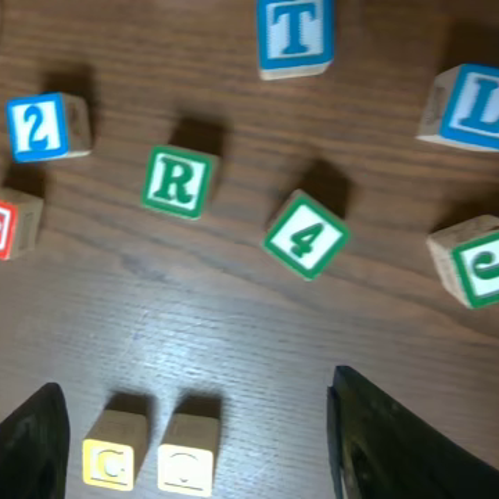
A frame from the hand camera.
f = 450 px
### If the camera image were flipped horizontally, on which side of the plain yellow block at 187,448 would the green-edged cube at 308,236 appear, left or right?
left

### If the wrist camera were rolled a full turn about its viewing axis before the shot, which side of the green-edged cube at 308,236 would the plain yellow block at 187,448 appear on, right or left?
left

